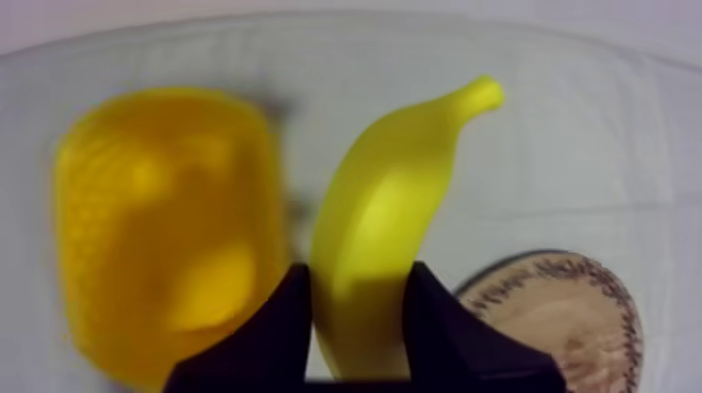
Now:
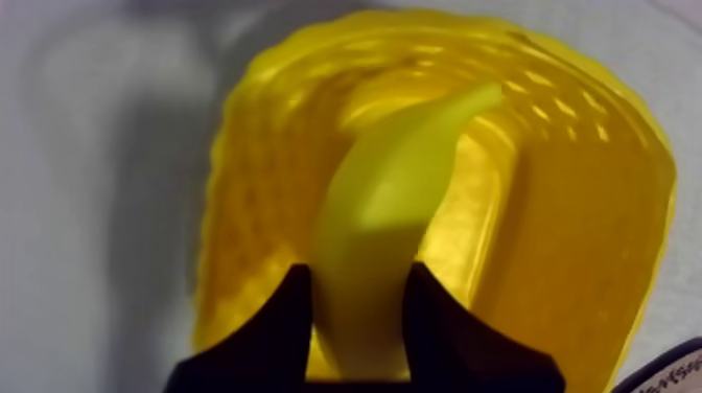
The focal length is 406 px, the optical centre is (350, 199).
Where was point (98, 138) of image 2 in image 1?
[24, 223]
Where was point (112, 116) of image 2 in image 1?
[29, 209]
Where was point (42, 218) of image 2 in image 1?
out of view
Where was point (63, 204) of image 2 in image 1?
[10, 269]
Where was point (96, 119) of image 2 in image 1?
[21, 212]
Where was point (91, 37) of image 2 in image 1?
[10, 164]
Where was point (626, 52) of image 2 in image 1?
[320, 71]
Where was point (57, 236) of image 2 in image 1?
[10, 292]
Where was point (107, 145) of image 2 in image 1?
[29, 226]
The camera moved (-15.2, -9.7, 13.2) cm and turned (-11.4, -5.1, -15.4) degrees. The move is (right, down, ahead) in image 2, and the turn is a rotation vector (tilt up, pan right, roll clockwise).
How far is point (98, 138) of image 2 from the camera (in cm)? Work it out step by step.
Same point in image 1: (24, 223)
Lens distortion: too large to triangulate
Depth ≈ 23.8 cm
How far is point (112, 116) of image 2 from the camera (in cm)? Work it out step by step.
Same point in image 1: (29, 209)
Lens distortion: too large to triangulate
Depth ≈ 23.6 cm
